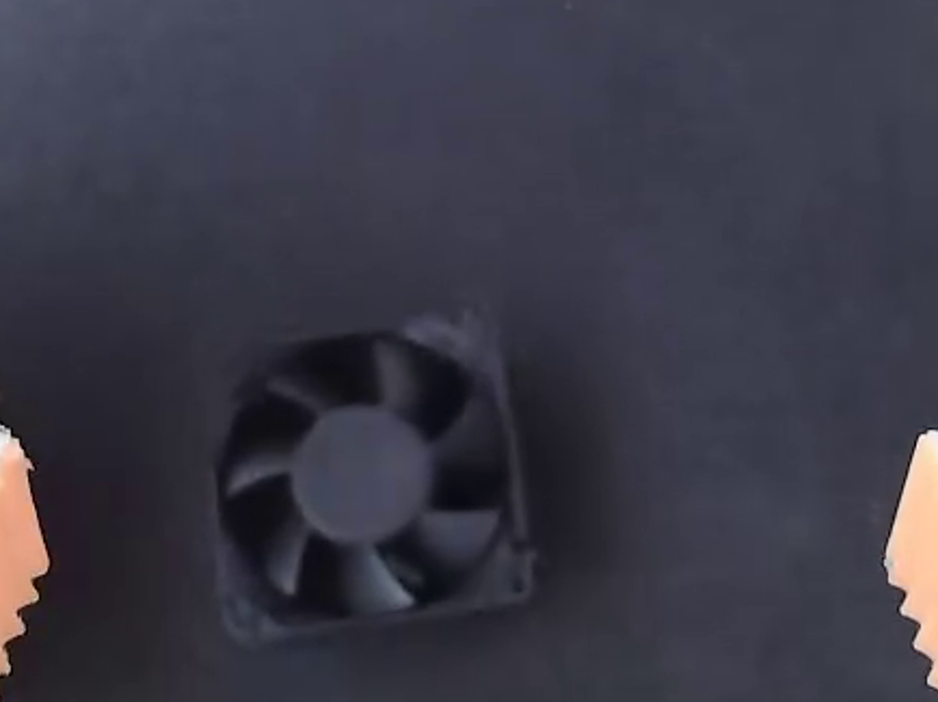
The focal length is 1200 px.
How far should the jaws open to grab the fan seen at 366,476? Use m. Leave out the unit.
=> 0.090
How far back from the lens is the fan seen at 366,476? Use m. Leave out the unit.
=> 0.351
